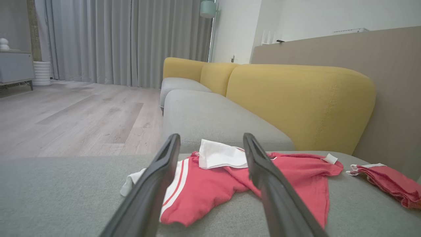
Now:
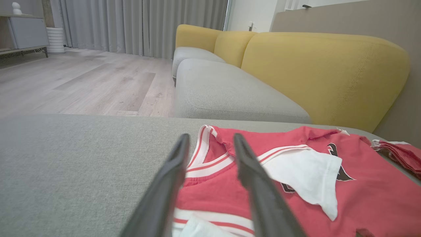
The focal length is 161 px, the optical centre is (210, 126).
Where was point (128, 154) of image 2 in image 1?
[113, 202]
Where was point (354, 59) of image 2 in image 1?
[325, 88]
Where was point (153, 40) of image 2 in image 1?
[141, 71]
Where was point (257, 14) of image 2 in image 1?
[237, 48]
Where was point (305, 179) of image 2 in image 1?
hidden
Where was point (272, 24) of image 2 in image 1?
[251, 56]
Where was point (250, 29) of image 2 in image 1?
[232, 60]
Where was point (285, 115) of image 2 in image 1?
[270, 143]
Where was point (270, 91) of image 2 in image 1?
[254, 119]
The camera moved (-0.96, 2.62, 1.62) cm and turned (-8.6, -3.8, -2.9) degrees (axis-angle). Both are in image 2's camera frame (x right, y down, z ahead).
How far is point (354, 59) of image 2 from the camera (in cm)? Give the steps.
In image 1: (325, 88)
Lens distortion: too large to triangulate
Estimated depth ~ 58.3 cm
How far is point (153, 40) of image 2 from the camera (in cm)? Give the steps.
In image 1: (141, 71)
Lens distortion: small
With the camera's turn undone = (141, 71) rotated by (8.6, 3.8, 2.9) degrees = (153, 41)
Shift in y = 41 - 40 = 1 px, too small to triangulate
Estimated depth ~ 303.4 cm
